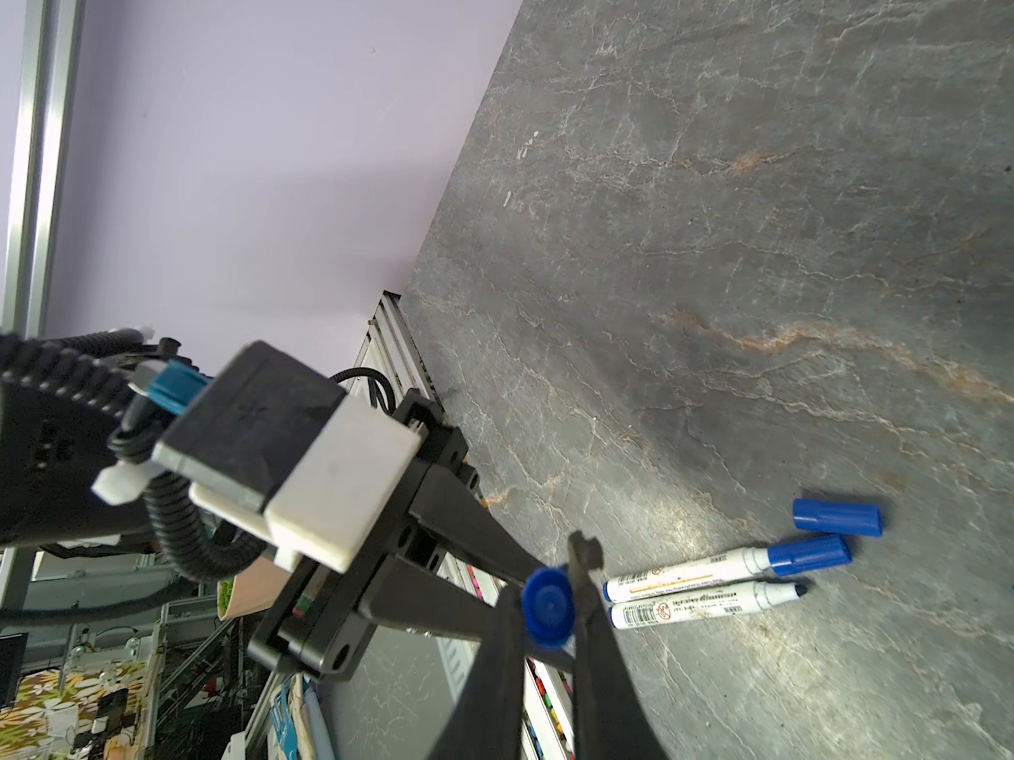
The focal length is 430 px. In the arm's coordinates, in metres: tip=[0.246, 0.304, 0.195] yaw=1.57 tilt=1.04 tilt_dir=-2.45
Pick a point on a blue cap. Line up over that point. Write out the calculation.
Blue cap: pixel (817, 515)
Going straight down, the gripper lands at: (801, 539)
Error right in the picture ≈ 0.009 m
Error up in the picture ≈ 0.011 m
Picture right, in the arm's axes = (cos(yaw), sin(yaw)) = (cos(1.57), sin(1.57)) = (0.001, 1.000)
Picture up, in the arm's axes = (-sin(yaw), cos(yaw)) = (-1.000, 0.001)
Move = error right × picture right + error up × picture up = 0.009 × (0.001, 1.000) + 0.011 × (-1.000, 0.001) = (-0.011, 0.009) m
Target = tip + move = (0.246, 0.304) + (-0.011, 0.009) = (0.235, 0.313) m
Distance to move = √((-0.011)² + 0.009²) = 0.014 m
Lined up already (within 0.02 m)? 0.014 < 0.02, so yes
